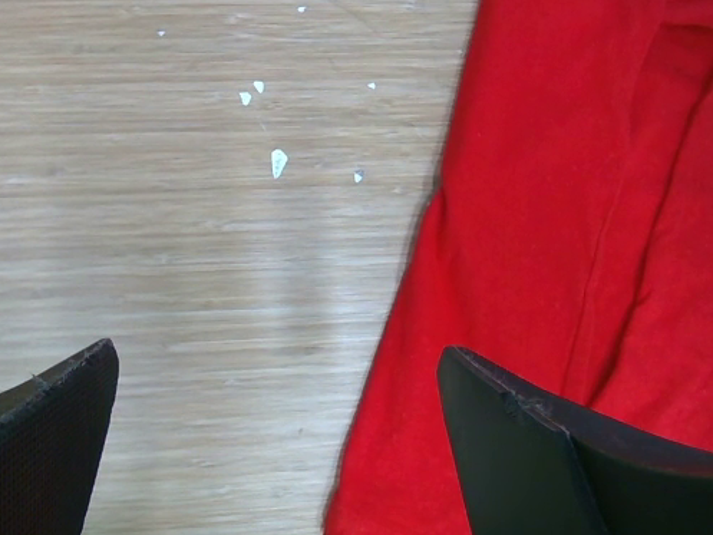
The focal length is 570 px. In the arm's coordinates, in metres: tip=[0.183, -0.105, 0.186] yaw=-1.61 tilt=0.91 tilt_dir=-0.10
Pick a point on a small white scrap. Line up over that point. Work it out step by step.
Small white scrap: pixel (280, 158)
Spot straight below the gripper: (262, 329)
Gap right in the picture ≈ 0.010 m
Gap up in the picture ≈ 0.098 m
Picture right, in the arm's axes = (cos(yaw), sin(yaw)) = (cos(-1.61), sin(-1.61)) = (-0.039, -0.999)
Picture up, in the arm's axes = (-sin(yaw), cos(yaw)) = (0.999, -0.039)
Move = gap right * picture right + gap up * picture up = 0.010 * (-0.039, -0.999) + 0.098 * (0.999, -0.039) = (0.098, -0.014) m
Target = tip + move = (0.183, -0.105) + (0.098, -0.014) = (0.281, -0.119) m
Distance to move = sqrt(0.098^2 + (-0.014)^2) = 0.099 m
Lined up before moving (within 0.02 m)? 0.099 >= 0.02, so no
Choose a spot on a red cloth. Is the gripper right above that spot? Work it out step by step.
Red cloth: pixel (583, 257)
Spot straight below the gripper: (262, 329)
Gap right in the picture ≈ 0.191 m
Gap up in the picture ≈ 0.043 m
Picture right, in the arm's axes = (cos(yaw), sin(yaw)) = (cos(-1.61), sin(-1.61)) = (-0.039, -0.999)
Picture up, in the arm's axes = (-sin(yaw), cos(yaw)) = (0.999, -0.039)
Move = gap right * picture right + gap up * picture up = 0.191 * (-0.039, -0.999) + 0.043 * (0.999, -0.039) = (0.036, -0.192) m
Target = tip + move = (0.183, -0.105) + (0.036, -0.192) = (0.219, -0.297) m
Distance to move = sqrt(0.036^2 + (-0.192)^2) = 0.195 m
Lined up (within 0.02 m)? 0.195 >= 0.02, so no
